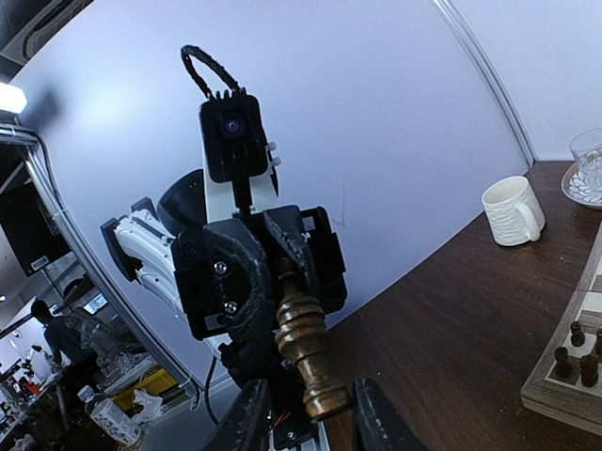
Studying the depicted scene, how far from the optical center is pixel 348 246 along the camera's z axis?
65.1 cm

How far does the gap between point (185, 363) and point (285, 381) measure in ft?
1.074

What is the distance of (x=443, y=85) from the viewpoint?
0.646 meters

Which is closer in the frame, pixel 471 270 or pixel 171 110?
pixel 471 270

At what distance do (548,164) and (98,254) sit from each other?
1021mm

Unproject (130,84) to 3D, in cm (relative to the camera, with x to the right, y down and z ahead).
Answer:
(-35.6, -28.3, 53.9)

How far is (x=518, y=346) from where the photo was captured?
0.297 meters

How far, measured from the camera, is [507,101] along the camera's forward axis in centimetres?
64.7

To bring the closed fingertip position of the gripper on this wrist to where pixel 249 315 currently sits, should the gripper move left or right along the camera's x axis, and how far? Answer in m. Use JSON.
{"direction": "left", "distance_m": 0.027}

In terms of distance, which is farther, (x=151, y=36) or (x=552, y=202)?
(x=151, y=36)

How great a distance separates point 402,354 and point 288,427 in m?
0.198

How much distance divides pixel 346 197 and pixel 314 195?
0.216 feet

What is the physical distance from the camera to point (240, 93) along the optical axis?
0.176 metres

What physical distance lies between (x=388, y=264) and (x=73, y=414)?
3.334 metres

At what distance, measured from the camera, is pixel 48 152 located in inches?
20.82

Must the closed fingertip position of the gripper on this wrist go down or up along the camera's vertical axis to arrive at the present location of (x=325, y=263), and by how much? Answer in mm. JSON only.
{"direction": "up", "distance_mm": 28}

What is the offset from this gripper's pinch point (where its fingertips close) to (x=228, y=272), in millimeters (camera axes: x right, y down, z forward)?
(-41, -29, 68)

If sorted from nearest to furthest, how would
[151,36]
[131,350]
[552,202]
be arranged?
1. [552,202]
2. [151,36]
3. [131,350]

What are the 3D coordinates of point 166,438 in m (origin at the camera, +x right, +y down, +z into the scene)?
(-0.299, 0.465, 0.535)

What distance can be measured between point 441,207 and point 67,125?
0.844 m

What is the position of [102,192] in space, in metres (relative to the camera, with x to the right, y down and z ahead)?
(-0.418, -0.064, 0.563)

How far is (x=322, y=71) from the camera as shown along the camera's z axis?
1.979 ft

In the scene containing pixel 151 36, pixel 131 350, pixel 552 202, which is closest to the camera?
pixel 552 202

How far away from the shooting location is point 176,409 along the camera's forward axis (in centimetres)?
63.2

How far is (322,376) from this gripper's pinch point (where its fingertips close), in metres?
0.014

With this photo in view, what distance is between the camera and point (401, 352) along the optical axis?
429 mm
